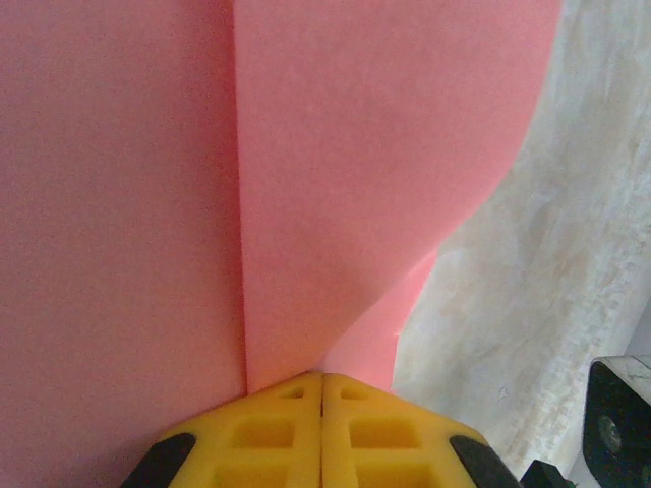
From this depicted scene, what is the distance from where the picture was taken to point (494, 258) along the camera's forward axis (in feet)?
0.456

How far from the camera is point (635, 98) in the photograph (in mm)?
188

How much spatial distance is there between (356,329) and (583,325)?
0.261 meters

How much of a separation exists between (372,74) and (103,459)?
0.078 m

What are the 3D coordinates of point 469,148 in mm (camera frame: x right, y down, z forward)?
(38, -25, 100)

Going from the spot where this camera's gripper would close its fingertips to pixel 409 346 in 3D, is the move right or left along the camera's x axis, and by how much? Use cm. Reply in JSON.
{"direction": "right", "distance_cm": 2.6}

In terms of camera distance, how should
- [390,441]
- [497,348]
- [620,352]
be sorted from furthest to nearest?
[620,352] > [497,348] > [390,441]

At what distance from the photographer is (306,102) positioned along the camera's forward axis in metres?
0.063

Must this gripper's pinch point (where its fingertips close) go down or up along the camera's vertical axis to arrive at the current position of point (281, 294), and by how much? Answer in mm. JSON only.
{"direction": "up", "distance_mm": 26}

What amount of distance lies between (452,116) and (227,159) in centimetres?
5.5

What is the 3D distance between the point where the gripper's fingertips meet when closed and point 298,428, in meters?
0.028

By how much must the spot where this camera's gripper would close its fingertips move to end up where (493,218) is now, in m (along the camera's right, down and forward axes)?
(0.055, -0.044, 0.034)

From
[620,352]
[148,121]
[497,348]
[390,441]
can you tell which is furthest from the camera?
[620,352]

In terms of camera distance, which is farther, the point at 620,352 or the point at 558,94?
the point at 620,352

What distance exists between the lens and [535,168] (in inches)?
5.43

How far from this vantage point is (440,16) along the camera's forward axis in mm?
76

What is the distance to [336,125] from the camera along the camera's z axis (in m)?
0.069

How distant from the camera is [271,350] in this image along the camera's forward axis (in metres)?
0.078

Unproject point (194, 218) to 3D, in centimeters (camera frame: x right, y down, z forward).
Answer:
(-1.9, -0.4, 6.0)

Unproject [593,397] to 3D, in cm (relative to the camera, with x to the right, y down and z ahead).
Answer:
(8.6, 4.7, 12.3)

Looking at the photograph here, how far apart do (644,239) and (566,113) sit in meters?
0.270

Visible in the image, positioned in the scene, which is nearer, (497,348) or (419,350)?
(419,350)

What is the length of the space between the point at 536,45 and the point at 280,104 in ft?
0.283

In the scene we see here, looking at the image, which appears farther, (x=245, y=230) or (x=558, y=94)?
(x=558, y=94)

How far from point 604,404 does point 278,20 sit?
0.136 metres

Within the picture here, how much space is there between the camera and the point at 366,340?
99 millimetres

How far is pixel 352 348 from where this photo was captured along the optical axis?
0.096 meters
